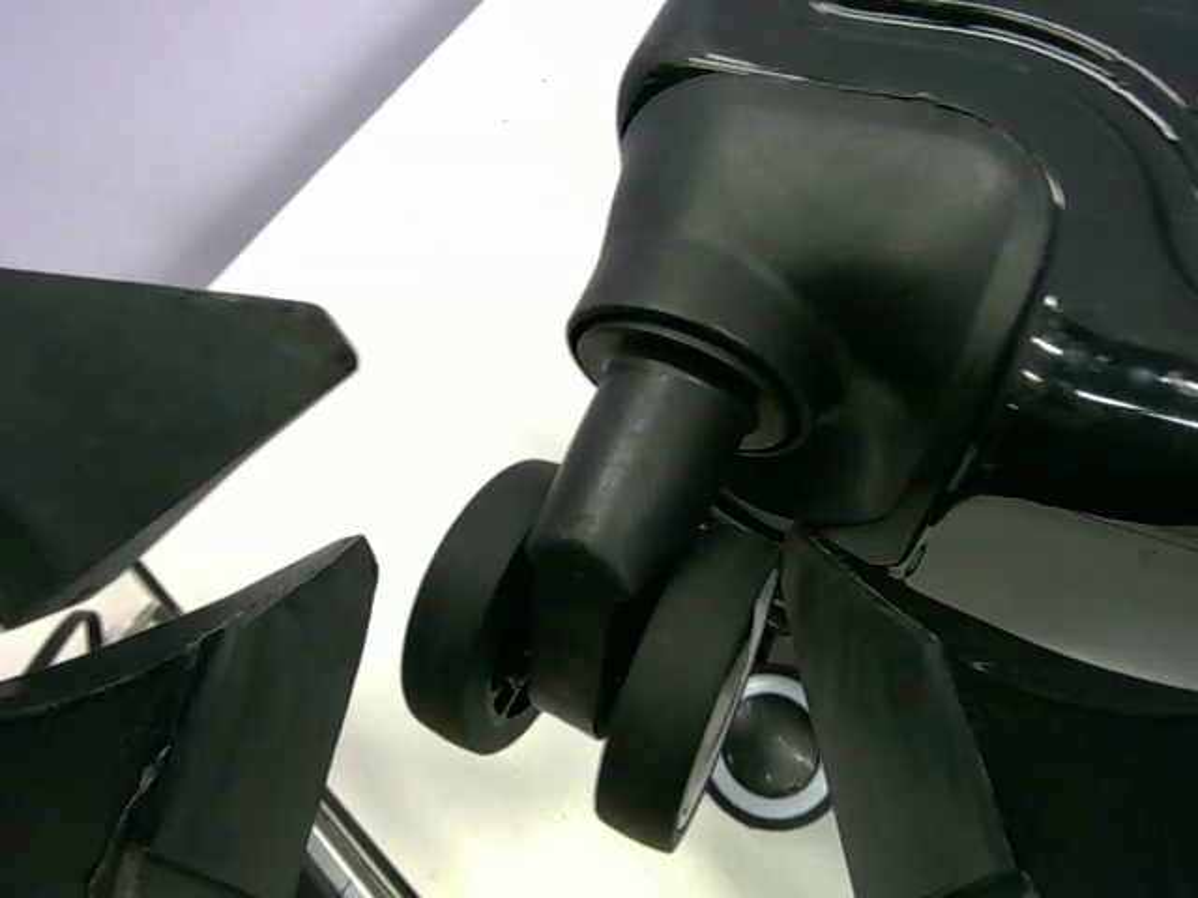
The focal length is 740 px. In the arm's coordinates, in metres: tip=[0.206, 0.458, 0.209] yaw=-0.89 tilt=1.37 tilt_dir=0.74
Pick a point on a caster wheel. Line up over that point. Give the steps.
Caster wheel: pixel (463, 674)
Spot straight below the gripper: (706, 700)
Error right in the picture: about -0.014 m
Error up in the picture: about -0.027 m (measured in the arm's xy plane; from this camera angle, the point appears above the landing spot)
Picture right, in the arm's axes = (cos(yaw), sin(yaw)) = (cos(-0.89), sin(-0.89)) = (0.629, -0.777)
Picture up, in the arm's axes = (-sin(yaw), cos(yaw)) = (0.777, 0.629)
Move = error right * picture right + error up * picture up = -0.014 * (0.629, -0.777) + (-0.027) * (0.777, 0.629) = (-0.030, -0.006) m
New position = tip + move = (0.206, 0.458) + (-0.030, -0.006) = (0.176, 0.452) m
Length of the move = sqrt((-0.030)^2 + (-0.006)^2) = 0.031 m
Lined up to begin with (within 0.02 m)? 0.031 >= 0.02, so no
